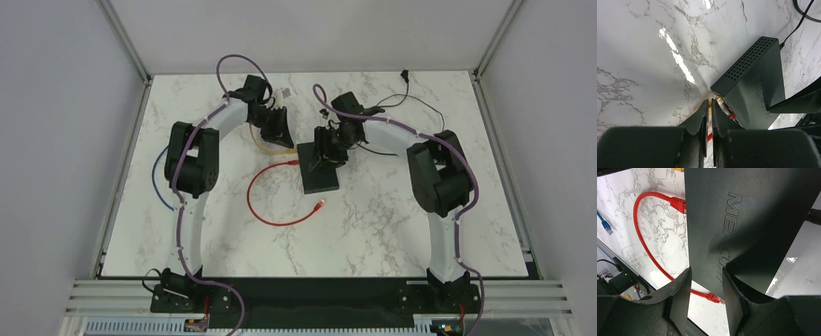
Is the switch at (x=737, y=220) still farther away than 0.02m along the line the tool tip is pointing?
A) No B) Yes
Answer: A) No
Need to know: does aligning with the switch at (x=737, y=220) require a leftward move of the jaws?
A) Yes B) No
Answer: B) No
